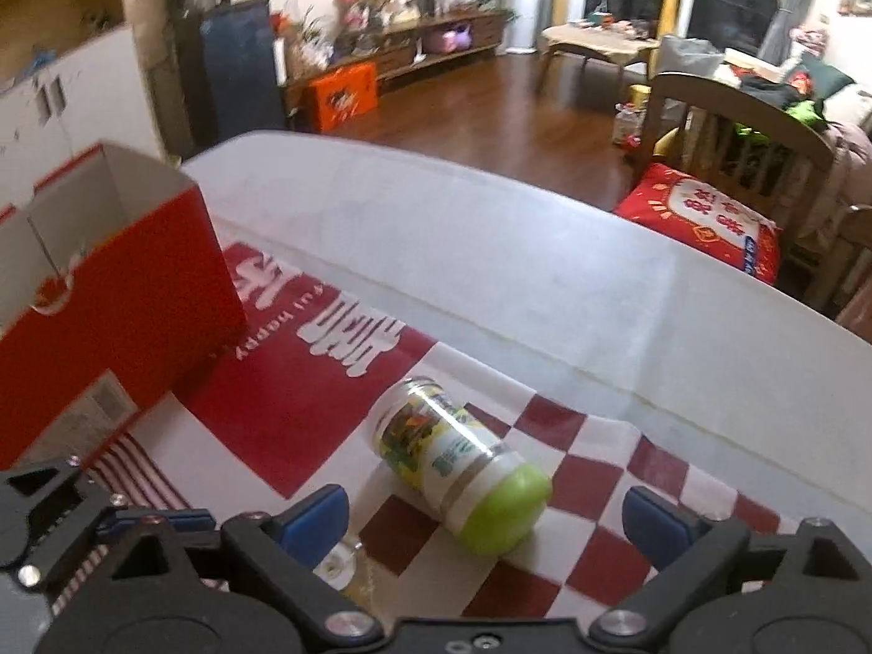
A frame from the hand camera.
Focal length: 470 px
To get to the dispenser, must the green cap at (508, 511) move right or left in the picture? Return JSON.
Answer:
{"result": "left"}
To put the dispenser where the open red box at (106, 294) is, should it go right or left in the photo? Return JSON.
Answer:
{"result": "left"}
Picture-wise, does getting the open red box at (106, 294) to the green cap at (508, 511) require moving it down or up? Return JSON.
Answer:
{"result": "down"}
